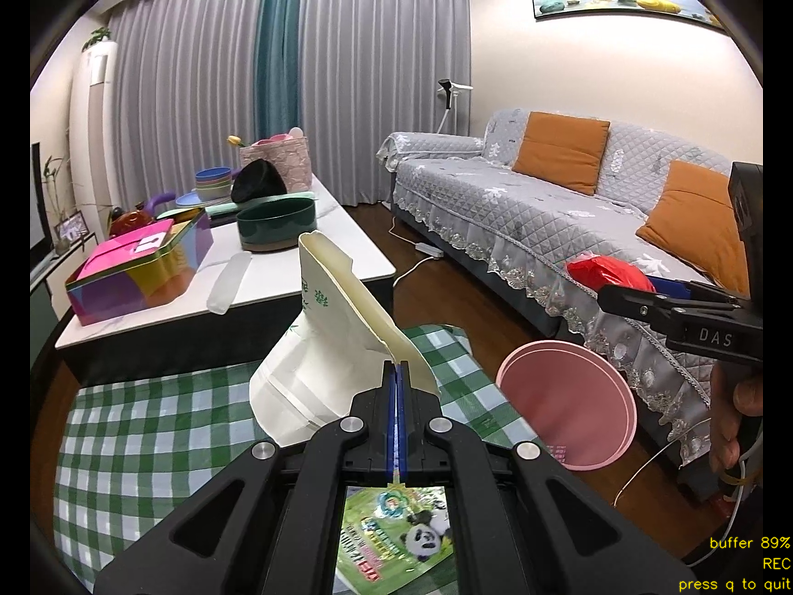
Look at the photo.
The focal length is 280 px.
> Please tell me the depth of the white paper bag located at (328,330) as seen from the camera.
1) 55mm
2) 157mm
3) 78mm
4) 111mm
2) 157mm
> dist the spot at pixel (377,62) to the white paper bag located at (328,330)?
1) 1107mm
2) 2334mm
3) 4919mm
2) 2334mm
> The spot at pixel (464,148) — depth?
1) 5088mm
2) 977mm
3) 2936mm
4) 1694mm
4) 1694mm
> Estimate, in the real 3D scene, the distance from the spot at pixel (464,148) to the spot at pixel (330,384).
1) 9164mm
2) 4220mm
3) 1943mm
3) 1943mm
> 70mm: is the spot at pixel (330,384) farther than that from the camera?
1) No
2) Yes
2) Yes
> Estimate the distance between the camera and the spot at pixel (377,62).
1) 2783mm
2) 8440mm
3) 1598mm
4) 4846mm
3) 1598mm
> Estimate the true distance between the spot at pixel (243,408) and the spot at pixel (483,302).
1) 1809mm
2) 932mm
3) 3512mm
2) 932mm
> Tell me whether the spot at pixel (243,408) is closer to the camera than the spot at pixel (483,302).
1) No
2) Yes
2) Yes
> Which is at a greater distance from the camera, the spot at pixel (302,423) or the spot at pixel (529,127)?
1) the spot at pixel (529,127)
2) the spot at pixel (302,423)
1) the spot at pixel (529,127)
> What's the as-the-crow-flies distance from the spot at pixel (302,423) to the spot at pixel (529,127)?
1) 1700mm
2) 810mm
1) 1700mm
